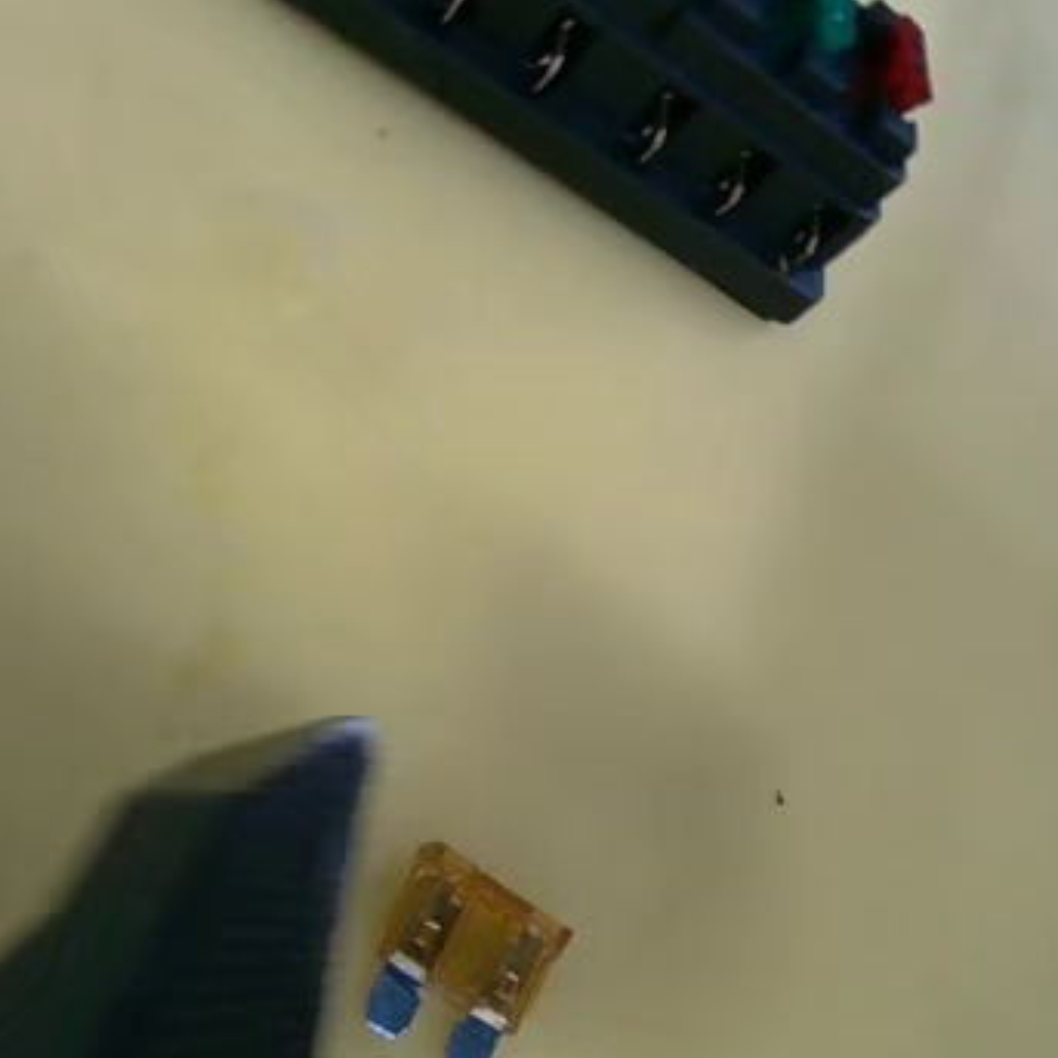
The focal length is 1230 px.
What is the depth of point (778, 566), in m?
0.174
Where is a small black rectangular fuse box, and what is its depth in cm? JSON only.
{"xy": [698, 78], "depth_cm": 16.1}
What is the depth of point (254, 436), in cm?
12.9
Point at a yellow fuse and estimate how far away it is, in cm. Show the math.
Pixel: (467, 942)
Opposite edges: (387, 924), (528, 1006)
Apparent size = √((528 - 387)² + (1006 - 924)²) = 163 px
Actual size ≈ 1.6 cm
Distance = focal length · actual size / apparent size = 1230 · 1.6 / 163 = 12.1 cm
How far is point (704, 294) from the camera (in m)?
0.185
